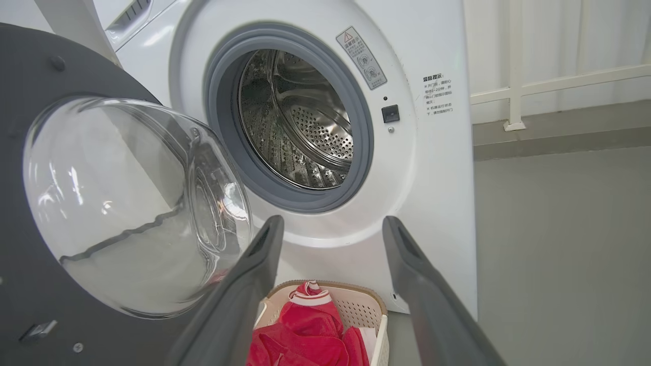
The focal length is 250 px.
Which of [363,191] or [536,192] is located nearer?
[363,191]

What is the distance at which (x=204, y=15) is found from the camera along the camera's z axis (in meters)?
0.34

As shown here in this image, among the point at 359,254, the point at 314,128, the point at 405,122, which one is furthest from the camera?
the point at 314,128

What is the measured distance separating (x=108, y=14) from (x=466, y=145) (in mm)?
596

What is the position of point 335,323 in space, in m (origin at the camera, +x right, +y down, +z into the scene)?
(0.023, 0.268, 0.473)

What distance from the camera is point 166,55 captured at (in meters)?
0.39

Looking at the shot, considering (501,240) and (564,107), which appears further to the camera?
(564,107)

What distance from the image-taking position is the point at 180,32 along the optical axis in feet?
1.18

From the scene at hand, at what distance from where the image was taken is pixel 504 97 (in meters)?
0.88

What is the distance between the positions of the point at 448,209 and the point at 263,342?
34.7 centimetres

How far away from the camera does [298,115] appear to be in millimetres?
713

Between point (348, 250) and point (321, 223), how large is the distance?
0.253 ft

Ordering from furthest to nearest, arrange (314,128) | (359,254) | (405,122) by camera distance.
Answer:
(314,128), (359,254), (405,122)

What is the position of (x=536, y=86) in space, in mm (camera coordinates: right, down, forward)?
(748, -340, 852)

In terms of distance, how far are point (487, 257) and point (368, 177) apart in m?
0.41

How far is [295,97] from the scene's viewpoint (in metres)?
0.69

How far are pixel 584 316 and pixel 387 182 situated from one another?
432 millimetres

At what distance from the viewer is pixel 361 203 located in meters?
0.44

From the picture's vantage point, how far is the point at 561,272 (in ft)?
1.64

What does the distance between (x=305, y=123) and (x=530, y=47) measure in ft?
2.68

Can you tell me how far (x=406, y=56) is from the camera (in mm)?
277

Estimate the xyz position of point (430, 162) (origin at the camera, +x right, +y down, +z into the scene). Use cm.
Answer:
(14.0, -2.6, 32.8)

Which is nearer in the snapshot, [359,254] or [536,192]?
[359,254]
